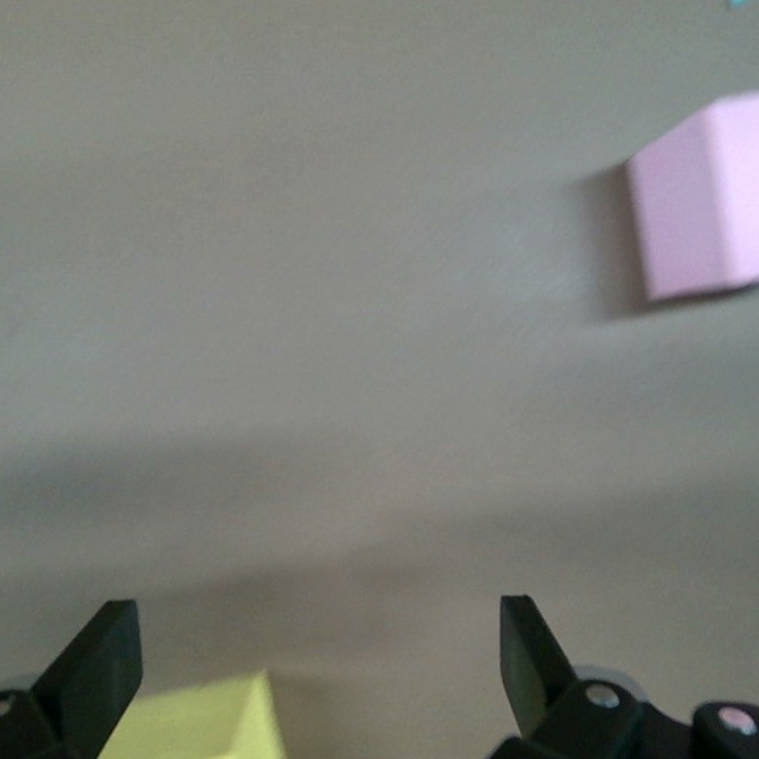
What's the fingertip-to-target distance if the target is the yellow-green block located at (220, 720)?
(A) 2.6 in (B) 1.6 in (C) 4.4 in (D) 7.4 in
(C) 4.4 in

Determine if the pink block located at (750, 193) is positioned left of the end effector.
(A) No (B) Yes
(A) No

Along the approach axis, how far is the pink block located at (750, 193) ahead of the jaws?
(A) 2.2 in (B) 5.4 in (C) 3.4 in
(A) 2.2 in

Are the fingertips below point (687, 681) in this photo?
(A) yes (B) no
(B) no

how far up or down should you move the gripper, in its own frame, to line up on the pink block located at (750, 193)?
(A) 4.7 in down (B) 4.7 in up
(B) 4.7 in up

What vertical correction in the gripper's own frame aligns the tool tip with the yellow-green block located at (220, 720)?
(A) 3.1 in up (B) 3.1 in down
(B) 3.1 in down

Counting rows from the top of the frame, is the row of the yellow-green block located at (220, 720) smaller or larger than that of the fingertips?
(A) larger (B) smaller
(A) larger

